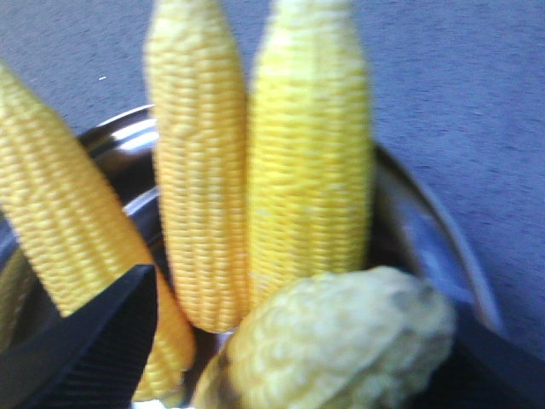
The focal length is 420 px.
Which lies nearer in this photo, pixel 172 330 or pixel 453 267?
pixel 453 267

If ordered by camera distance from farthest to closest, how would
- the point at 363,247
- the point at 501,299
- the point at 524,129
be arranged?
1. the point at 524,129
2. the point at 501,299
3. the point at 363,247

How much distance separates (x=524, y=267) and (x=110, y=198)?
257 millimetres

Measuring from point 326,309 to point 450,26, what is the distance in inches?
15.24

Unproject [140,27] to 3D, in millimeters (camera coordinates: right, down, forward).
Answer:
(-161, -201, 515)

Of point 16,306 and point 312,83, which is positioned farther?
point 16,306

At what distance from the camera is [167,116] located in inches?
6.96

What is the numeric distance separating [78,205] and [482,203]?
0.263 m

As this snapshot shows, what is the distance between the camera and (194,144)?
17.9cm

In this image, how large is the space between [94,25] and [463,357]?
1.930ft

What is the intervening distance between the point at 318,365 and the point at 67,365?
0.048 m

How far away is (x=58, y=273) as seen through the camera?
193mm

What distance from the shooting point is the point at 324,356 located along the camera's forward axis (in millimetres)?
88

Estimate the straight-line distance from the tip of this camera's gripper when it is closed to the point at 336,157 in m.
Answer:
0.055

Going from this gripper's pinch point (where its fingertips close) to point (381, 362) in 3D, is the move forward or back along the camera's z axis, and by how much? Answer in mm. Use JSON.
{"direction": "back", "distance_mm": 38}

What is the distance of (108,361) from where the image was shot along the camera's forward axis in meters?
0.087

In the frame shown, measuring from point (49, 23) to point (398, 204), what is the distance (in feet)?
1.907

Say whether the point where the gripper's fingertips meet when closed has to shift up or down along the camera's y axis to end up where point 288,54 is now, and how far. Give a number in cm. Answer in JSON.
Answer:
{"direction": "up", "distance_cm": 7.5}

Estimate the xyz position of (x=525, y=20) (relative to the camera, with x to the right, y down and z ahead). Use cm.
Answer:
(22.6, -15.4, 37.9)

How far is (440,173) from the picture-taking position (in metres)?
0.324

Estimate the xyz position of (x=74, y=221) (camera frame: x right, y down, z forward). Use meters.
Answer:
(-0.089, 0.013, 0.190)

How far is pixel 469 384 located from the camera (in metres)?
0.074

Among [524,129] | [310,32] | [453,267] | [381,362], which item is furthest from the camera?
[524,129]

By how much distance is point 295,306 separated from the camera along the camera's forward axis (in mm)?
100

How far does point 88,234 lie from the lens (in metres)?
0.193

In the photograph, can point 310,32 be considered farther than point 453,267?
No

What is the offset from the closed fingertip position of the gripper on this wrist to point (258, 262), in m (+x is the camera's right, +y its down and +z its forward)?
(-0.006, 0.000, 0.063)
